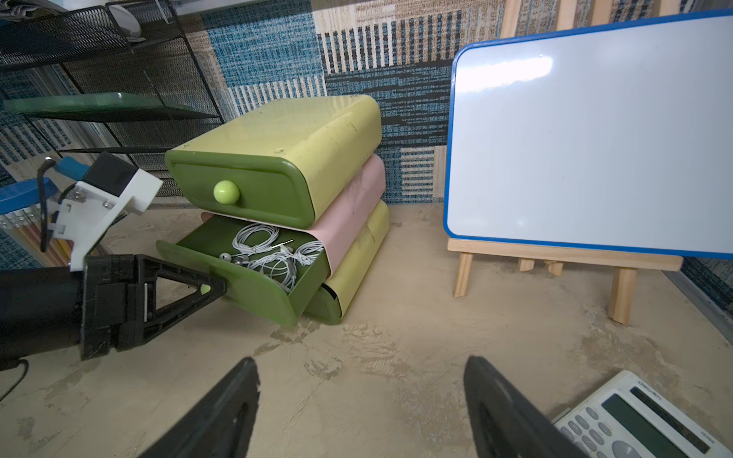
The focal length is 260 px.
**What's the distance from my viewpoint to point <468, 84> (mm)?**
297 millimeters.

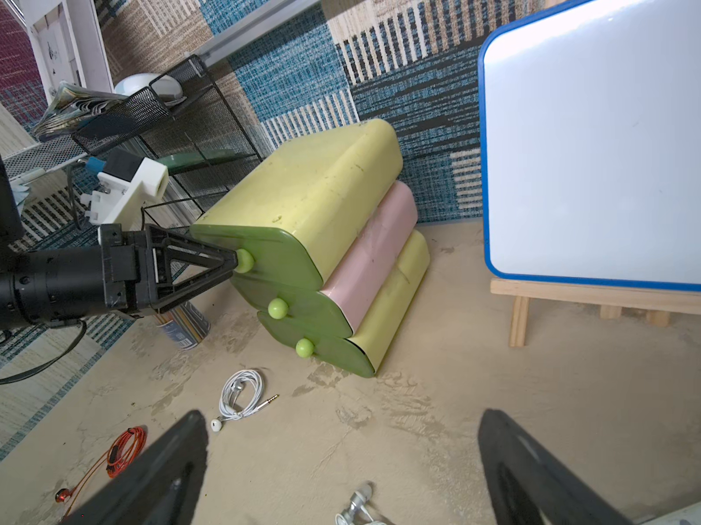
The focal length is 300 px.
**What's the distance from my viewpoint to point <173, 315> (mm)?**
536 millimeters.

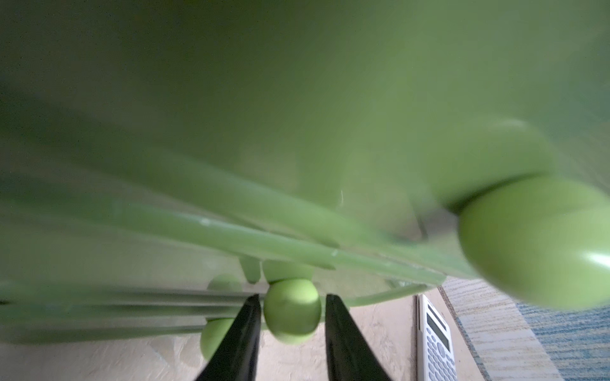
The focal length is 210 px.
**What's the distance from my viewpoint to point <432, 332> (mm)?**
337 millimeters.

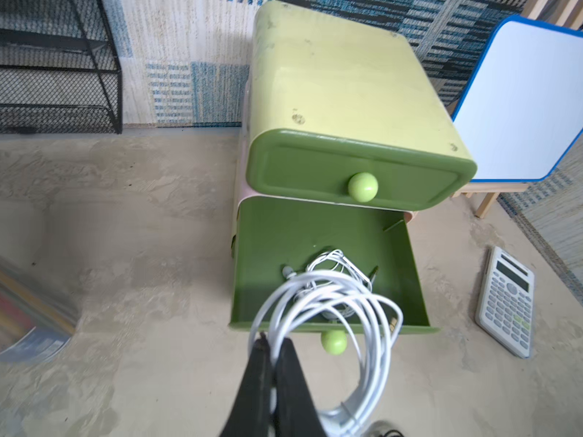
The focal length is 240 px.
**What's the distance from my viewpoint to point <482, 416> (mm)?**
338 millimeters.

